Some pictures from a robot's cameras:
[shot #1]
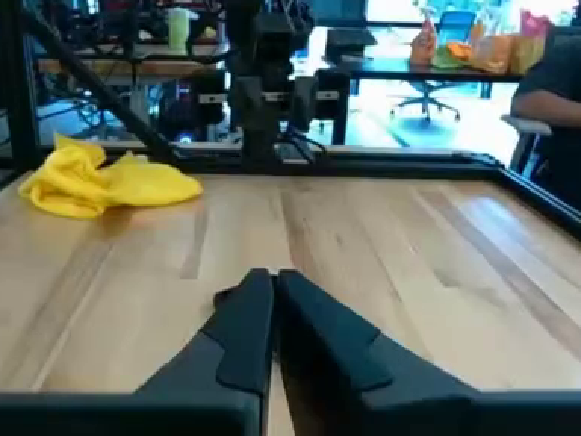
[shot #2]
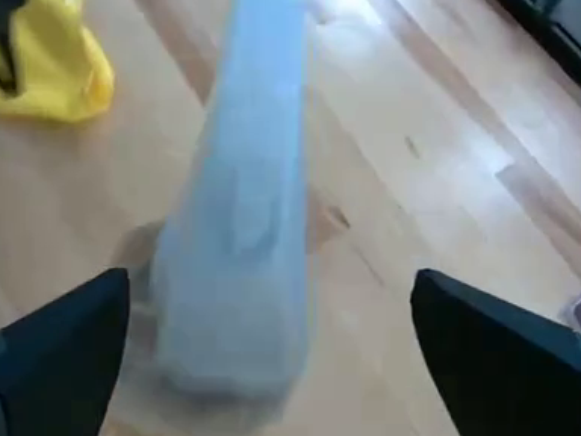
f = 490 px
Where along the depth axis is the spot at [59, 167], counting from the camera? about 336 mm
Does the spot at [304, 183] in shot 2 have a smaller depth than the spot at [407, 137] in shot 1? yep
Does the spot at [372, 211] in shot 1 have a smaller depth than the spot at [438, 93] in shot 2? nope
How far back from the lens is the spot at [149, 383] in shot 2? about 296 mm
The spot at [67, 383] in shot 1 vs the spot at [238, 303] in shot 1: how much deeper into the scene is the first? about 237 mm
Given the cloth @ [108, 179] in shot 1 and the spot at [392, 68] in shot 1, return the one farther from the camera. the spot at [392, 68] in shot 1
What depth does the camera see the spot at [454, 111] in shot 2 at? about 444 mm
